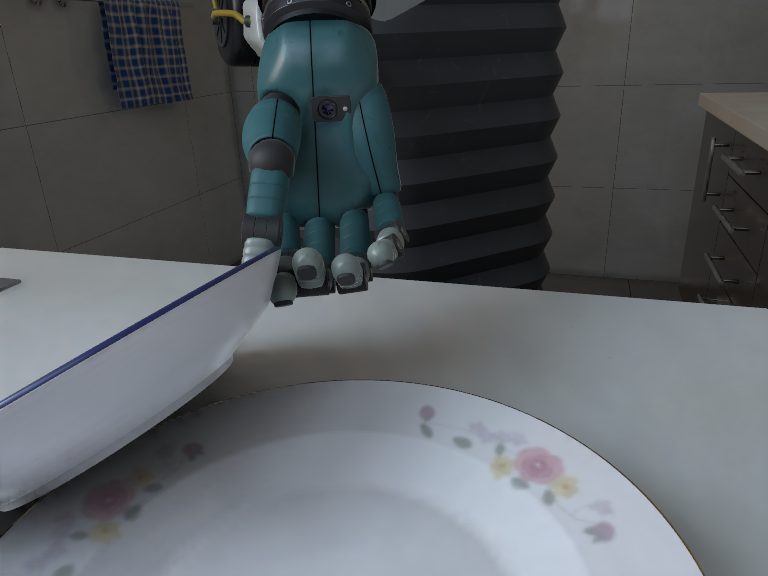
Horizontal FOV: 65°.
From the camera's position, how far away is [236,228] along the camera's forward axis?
295.5 centimetres

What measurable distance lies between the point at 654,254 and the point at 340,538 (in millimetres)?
2572

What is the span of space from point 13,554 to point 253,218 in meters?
0.16

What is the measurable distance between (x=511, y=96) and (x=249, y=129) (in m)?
0.47

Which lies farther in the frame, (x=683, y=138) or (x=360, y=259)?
(x=683, y=138)

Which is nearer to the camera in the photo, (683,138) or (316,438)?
(316,438)

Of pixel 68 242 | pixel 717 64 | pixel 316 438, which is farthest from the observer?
pixel 717 64

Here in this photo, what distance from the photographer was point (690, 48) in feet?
7.23

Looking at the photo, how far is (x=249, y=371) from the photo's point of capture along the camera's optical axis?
371mm

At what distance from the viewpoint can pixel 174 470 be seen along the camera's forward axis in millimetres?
242

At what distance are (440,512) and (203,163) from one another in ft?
8.63

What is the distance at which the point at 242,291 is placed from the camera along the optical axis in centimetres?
22.5

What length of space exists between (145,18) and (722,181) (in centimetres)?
192.2

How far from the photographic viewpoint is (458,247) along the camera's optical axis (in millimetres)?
720

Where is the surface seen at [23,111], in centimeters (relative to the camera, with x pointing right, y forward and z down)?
(-106.6, 177.8, -52.2)

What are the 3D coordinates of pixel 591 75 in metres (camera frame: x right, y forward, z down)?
(0.805, 2.334, -0.825)

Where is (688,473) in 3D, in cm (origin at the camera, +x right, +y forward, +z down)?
(13.7, 27.1, 8.4)

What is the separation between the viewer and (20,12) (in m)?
1.74

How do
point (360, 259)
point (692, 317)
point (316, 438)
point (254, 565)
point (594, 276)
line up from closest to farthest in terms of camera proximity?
point (254, 565), point (316, 438), point (360, 259), point (692, 317), point (594, 276)

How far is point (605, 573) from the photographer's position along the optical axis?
7.41 inches

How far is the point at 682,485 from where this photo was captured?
26.4 cm

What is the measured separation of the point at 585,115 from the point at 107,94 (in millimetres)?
1787

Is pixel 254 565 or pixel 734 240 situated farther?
pixel 734 240
